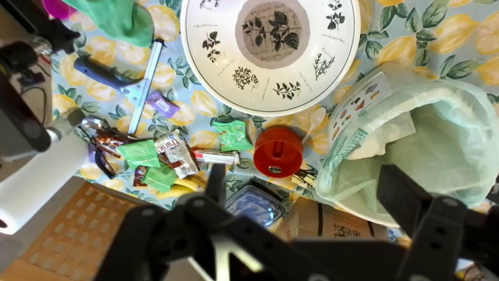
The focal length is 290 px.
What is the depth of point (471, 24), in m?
0.53
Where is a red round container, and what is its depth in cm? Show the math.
Location: (278, 152)
Opposite edges: (277, 178), (278, 125)
Apparent size = √((278 − 277)² + (178 − 125)²) = 53 px
Actual size ≈ 14.1 cm
Distance = focal length × actual size ÷ apparent size = 290 × 14.1 ÷ 53 = 77.2 cm
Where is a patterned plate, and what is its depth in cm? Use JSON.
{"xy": [269, 84], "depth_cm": 64.3}
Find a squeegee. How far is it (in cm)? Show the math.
Location: (146, 85)
Opposite edges: (74, 65), (149, 88)
Apparent size = √((149 − 74)² + (88 − 65)²) = 78 px
Actual size ≈ 18.4 cm
Distance = focal length × actual size ÷ apparent size = 290 × 18.4 ÷ 78 = 68.4 cm
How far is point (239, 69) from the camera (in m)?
0.64
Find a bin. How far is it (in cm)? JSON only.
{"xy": [366, 214], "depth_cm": 54.3}
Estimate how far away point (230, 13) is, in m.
0.57
